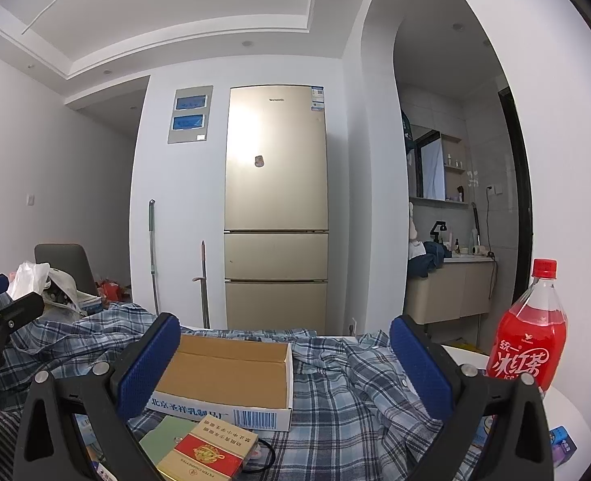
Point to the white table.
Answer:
(564, 415)

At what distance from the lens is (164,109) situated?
65.10 inches

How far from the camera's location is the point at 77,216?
6.986 feet

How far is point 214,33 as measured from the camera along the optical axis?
135.9cm

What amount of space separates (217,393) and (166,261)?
164.6cm

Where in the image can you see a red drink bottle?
[527, 338]

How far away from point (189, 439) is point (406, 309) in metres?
1.578

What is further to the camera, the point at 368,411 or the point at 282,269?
the point at 282,269

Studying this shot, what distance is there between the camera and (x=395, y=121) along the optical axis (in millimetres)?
1325

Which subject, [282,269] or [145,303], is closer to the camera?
[282,269]

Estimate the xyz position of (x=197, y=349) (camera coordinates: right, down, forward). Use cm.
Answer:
(-17.9, 20.1, 40.5)

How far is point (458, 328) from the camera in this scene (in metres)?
1.837

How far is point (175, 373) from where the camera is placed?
0.331m

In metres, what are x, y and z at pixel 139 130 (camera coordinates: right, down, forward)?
(-1.293, -0.935, 1.646)

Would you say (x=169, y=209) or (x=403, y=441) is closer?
(x=403, y=441)

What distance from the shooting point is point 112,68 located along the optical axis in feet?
4.688

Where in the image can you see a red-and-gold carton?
[203, 460]

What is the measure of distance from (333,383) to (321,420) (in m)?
0.087

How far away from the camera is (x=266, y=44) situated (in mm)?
1555

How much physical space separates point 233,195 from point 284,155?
0.328 m
